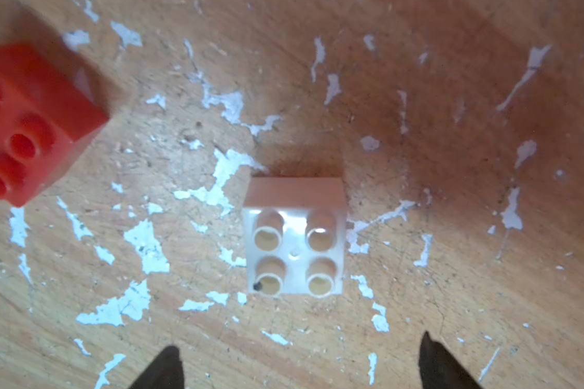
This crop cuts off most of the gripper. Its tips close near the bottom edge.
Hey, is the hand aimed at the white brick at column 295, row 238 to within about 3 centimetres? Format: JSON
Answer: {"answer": true}
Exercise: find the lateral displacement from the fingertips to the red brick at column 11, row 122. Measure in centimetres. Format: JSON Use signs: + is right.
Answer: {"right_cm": -8.9}
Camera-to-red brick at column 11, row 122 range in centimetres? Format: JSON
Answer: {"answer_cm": 10.5}
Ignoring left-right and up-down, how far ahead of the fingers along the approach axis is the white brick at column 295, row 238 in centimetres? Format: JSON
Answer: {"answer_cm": 2.8}
